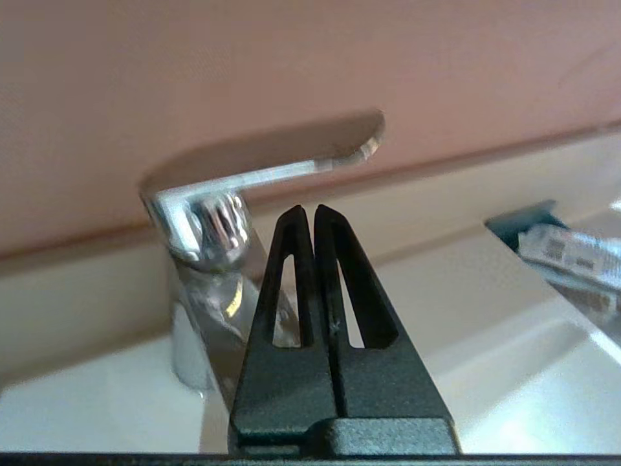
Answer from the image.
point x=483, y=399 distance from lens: 35.2 centimeters
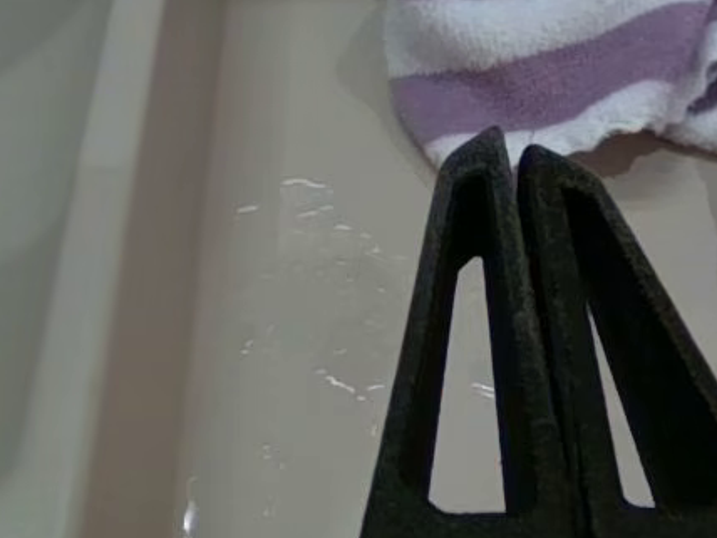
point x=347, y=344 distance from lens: 28.5 centimeters
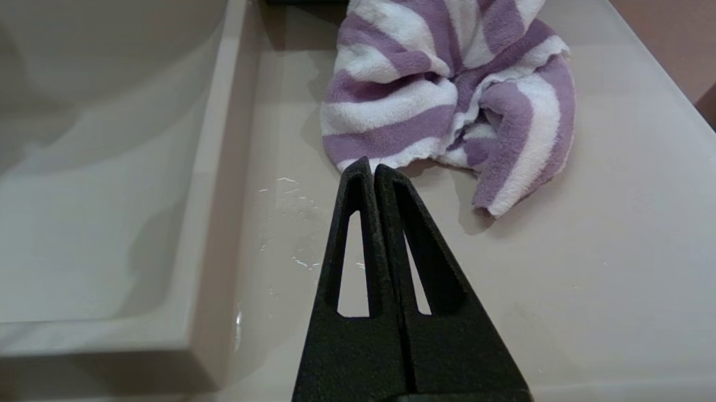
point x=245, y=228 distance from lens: 28.9 centimeters
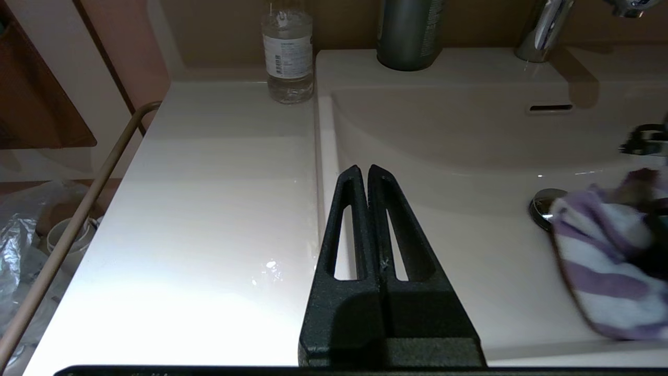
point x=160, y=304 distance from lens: 28.3 centimeters
